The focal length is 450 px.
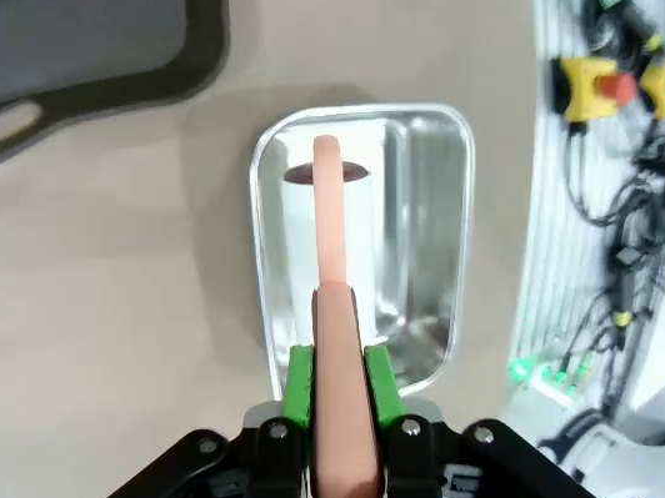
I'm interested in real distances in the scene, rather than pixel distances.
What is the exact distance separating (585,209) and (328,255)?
0.58m

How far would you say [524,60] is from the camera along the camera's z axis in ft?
1.02

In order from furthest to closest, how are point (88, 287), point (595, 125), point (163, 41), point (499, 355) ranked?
point (595, 125) → point (499, 355) → point (88, 287) → point (163, 41)

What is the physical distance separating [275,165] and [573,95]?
423 millimetres

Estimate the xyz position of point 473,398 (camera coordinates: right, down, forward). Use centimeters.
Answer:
(13.8, 14.7, 41.4)

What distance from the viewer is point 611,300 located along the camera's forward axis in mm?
710

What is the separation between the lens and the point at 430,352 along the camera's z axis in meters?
0.31

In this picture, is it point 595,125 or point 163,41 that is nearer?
point 163,41

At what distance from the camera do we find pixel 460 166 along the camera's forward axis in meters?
0.25

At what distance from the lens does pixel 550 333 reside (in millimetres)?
669

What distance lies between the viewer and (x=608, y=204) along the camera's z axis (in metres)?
0.63

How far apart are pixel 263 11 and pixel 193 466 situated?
23.0 centimetres

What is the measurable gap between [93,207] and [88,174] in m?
0.02

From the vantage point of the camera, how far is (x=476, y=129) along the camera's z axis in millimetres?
314

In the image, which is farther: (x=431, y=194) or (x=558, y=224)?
(x=558, y=224)

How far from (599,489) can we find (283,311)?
0.52 meters

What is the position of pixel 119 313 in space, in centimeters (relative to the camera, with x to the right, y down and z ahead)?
(-13.2, 4.0, 25.8)

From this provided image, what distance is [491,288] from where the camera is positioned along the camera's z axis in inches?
14.69

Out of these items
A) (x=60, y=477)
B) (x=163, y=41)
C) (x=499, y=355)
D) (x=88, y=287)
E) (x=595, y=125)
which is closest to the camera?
(x=163, y=41)

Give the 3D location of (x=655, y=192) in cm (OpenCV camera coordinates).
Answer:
(56.9, -10.0, 65.6)

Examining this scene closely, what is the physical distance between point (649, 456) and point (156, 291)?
61.7 cm

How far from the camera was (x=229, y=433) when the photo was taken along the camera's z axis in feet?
1.04

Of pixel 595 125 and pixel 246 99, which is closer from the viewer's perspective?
pixel 246 99
